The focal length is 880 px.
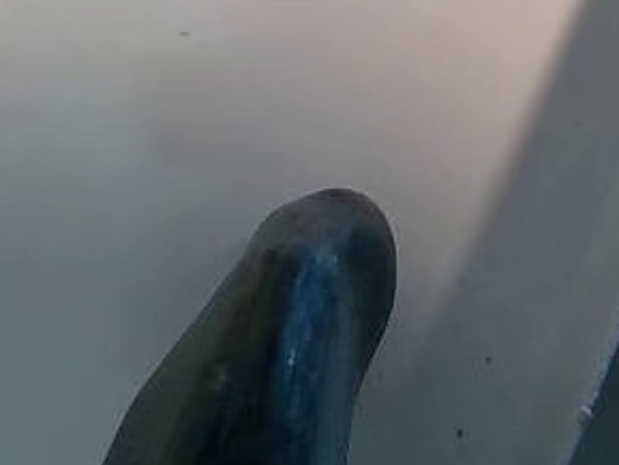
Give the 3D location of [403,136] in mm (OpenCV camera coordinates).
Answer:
(14, -14, 126)

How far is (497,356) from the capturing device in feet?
0.34

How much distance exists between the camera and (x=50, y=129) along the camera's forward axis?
14.5 centimetres

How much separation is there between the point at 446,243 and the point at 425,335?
1.3cm

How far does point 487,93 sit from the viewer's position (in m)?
0.13

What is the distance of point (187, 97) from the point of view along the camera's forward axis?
0.14 meters

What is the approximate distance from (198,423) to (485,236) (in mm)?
60

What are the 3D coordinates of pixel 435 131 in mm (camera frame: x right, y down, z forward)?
(19, -15, 125)

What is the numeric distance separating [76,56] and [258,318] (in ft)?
0.31

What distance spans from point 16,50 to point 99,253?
0.157ft

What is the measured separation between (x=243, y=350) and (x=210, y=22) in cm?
9.0

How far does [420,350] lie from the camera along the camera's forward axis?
10.8 centimetres

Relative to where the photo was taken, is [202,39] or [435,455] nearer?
[435,455]

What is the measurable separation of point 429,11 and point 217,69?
3.5 centimetres

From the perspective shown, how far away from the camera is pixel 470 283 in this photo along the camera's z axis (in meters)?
0.11

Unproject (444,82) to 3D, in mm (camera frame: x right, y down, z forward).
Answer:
(21, -23, 128)

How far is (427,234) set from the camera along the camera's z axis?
0.12 m

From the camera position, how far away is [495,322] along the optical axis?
108 millimetres

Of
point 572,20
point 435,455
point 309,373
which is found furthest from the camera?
point 572,20

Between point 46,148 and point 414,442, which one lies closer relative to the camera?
point 414,442

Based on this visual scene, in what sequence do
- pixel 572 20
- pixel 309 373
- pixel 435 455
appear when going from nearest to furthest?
pixel 309 373 < pixel 435 455 < pixel 572 20

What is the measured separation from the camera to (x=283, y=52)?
139mm

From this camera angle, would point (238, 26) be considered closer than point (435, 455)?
No
